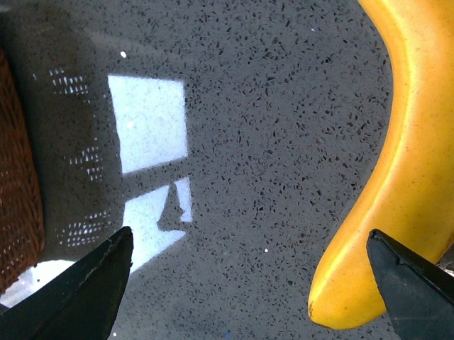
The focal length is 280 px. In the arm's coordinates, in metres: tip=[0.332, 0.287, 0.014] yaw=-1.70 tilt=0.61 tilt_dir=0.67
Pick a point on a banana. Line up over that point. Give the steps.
Banana: at (406, 201)
Spot straight below the gripper: (294, 201)
Gap right in the image ≈ 0.051 m
Gap up in the image ≈ 0.013 m
Image right, in the arm's axes = (cos(yaw), sin(yaw)) = (cos(-1.70), sin(-1.70)) = (-0.129, -0.992)
Image up, in the arm's axes = (-sin(yaw), cos(yaw)) = (0.992, -0.129)
Move = gap right · image right + gap up · image up = 0.051 · (-0.129, -0.992) + 0.013 · (0.992, -0.129) = (0.006, -0.052) m
New position = tip + move = (0.332, 0.287) + (0.006, -0.052) = (0.338, 0.235) m
Distance to move = √(0.006² + (-0.052)²) = 0.052 m
Lined up before moving (within 0.02 m)? 0.052 ≥ 0.02, so no
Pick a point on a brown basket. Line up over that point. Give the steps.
Brown basket: at (21, 208)
Spot straight below the gripper: (294, 201)
Gap right in the image ≈ -0.222 m
Gap up in the image ≈ -0.026 m
Image right, in the arm's axes = (cos(yaw), sin(yaw)) = (cos(-1.70), sin(-1.70)) = (-0.129, -0.992)
Image up, in the arm's axes = (-sin(yaw), cos(yaw)) = (0.992, -0.129)
Move = gap right · image right + gap up · image up = -0.222 · (-0.129, -0.992) + (-0.026) · (0.992, -0.129) = (0.003, 0.224) m
New position = tip + move = (0.332, 0.287) + (0.003, 0.224) = (0.335, 0.511) m
Distance to move = √(0.003² + 0.224²) = 0.224 m
Lined up before moving (within 0.02 m)? 0.224 ≥ 0.02, so no
